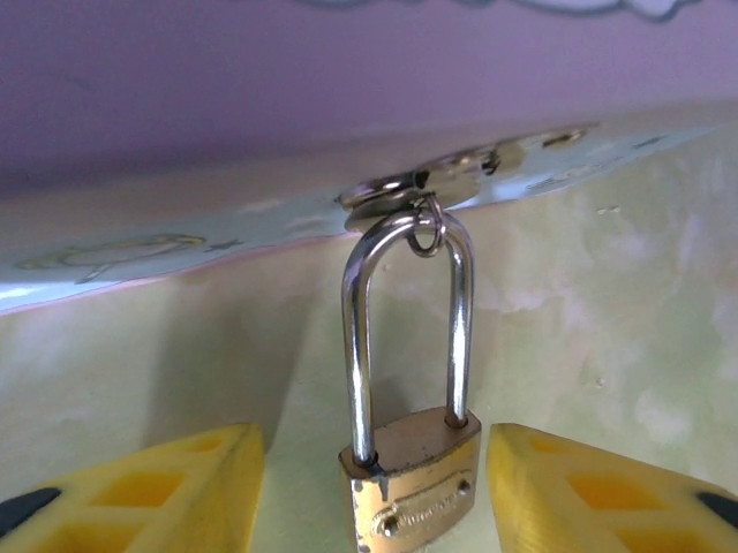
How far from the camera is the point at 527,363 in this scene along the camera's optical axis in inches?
4.97

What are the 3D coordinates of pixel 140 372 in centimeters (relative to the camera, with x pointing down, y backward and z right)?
(1.9, -8.9, -4.5)

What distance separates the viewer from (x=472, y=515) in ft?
0.374

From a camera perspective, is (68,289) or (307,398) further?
(307,398)

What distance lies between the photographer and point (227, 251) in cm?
8.8

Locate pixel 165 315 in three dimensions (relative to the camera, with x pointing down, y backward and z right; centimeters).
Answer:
(0.8, -9.2, -4.2)

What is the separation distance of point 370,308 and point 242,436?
42 mm

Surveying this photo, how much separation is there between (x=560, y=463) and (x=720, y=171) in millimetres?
161

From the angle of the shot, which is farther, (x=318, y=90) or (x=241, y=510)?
(x=241, y=510)

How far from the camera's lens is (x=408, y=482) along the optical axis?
86mm

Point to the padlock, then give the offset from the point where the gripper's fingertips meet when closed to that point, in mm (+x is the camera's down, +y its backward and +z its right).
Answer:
(409, 495), offset (13, 8, 7)

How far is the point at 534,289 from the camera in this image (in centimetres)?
13.0

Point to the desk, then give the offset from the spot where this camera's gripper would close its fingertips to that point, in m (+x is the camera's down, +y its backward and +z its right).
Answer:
[646, 346], offset (-0.007, -0.050, 0.089)

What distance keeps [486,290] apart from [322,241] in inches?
1.87

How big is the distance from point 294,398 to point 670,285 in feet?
0.437

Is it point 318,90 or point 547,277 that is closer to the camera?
point 318,90

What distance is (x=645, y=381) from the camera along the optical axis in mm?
143

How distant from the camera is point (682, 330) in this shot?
0.503 ft

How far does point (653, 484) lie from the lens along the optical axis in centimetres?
6.6
